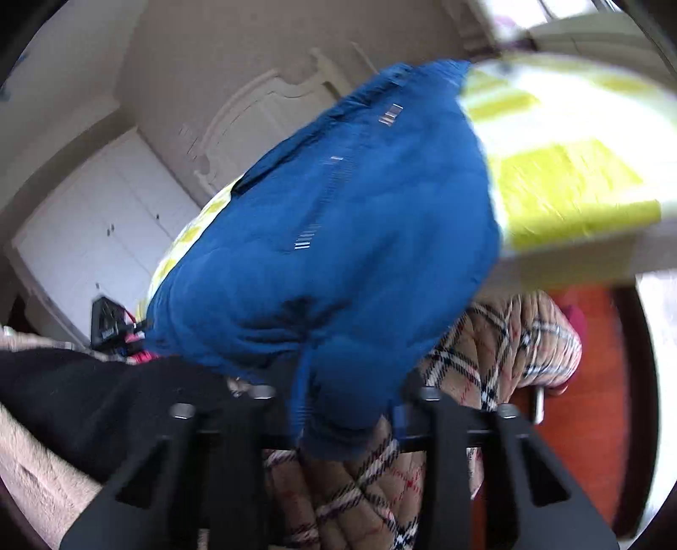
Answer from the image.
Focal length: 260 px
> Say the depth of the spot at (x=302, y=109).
1260 mm.
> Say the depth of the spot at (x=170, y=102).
1452 mm.
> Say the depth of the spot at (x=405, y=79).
274 mm.
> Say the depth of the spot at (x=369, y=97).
296 mm.
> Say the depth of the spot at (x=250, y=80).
1202 mm.
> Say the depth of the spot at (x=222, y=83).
1249 mm.
